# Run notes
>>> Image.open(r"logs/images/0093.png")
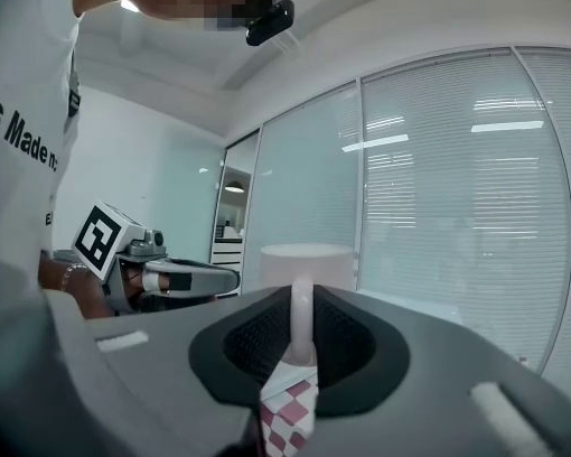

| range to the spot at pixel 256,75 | 86 inches |
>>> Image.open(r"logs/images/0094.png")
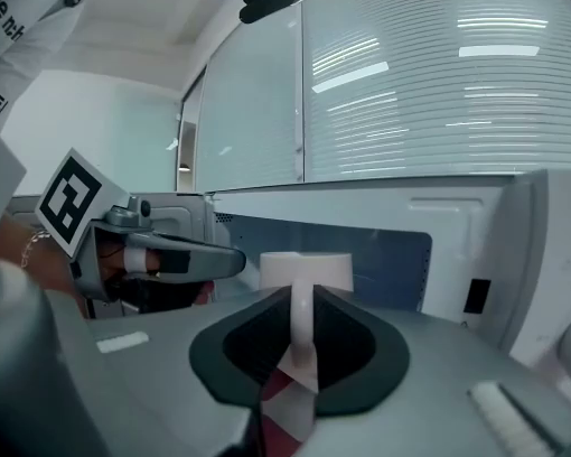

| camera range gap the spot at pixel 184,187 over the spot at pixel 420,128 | 81 inches |
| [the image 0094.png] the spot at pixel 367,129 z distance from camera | 15 inches |
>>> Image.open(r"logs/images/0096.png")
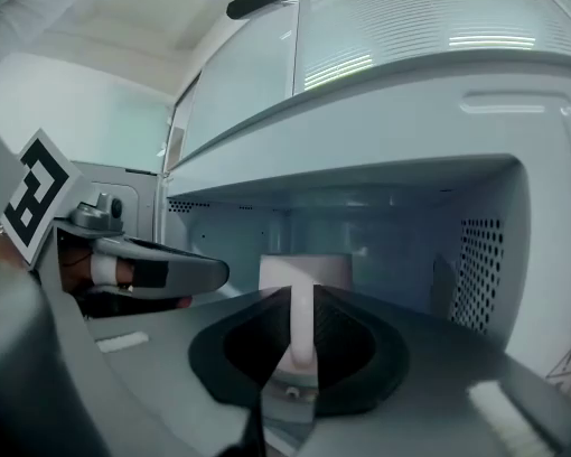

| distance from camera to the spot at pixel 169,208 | 8 inches |
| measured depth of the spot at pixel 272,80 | 22 inches |
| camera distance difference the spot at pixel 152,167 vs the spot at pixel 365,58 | 66 inches |
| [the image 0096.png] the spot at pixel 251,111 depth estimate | 25 inches |
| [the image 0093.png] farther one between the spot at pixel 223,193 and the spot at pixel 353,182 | the spot at pixel 223,193 |
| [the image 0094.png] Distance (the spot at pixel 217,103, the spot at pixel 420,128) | 52 inches |
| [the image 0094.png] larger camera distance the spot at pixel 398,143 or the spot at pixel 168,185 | the spot at pixel 168,185 |
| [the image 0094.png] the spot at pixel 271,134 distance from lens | 25 inches |
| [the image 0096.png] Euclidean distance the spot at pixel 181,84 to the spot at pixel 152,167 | 51 inches |
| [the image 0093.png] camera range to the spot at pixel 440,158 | 24 inches |
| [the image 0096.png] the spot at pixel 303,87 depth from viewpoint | 18 inches |
